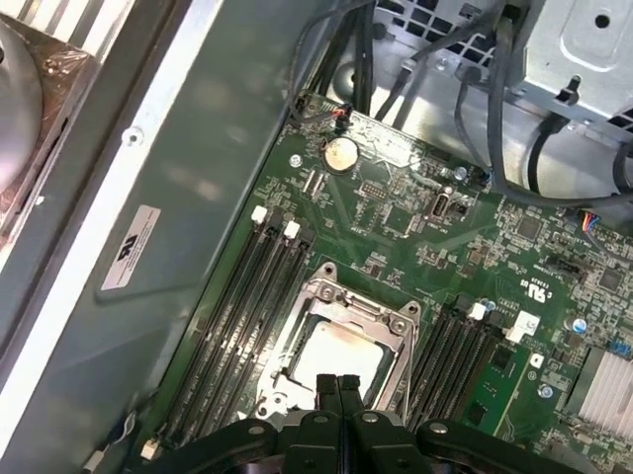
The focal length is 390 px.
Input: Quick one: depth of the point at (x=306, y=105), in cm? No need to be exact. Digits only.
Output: 24
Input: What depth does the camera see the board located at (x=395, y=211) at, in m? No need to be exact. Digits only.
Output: 0.24
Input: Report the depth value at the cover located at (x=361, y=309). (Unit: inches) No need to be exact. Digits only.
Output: 9
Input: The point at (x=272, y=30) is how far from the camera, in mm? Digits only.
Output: 160
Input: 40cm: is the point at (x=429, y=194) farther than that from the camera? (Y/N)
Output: N
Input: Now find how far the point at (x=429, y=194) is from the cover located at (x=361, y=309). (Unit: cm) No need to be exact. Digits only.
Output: 8
